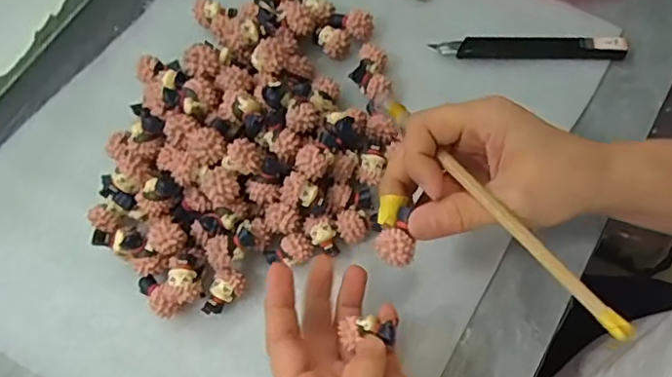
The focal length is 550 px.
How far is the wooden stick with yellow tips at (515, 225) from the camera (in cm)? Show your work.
Edge pixels: (384, 106), (629, 338)
True size parallel to the image plane: about 15.8 cm
Size in the image = sqrt((629 - 384)^2 + (338 - 106)^2) = 337 px
Distance from the camera = focal length * true size / size in the image = 550 * 15.8 / 337 = 25.8 cm
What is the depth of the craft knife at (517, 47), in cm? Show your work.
Edge pixels: (431, 48), (628, 48)
True size parallel to the image plane: about 14.3 cm
Size in the image = 628 - 431 = 197 px
Distance from the camera = focal length * true size / size in the image = 550 * 14.3 / 197 = 39.9 cm
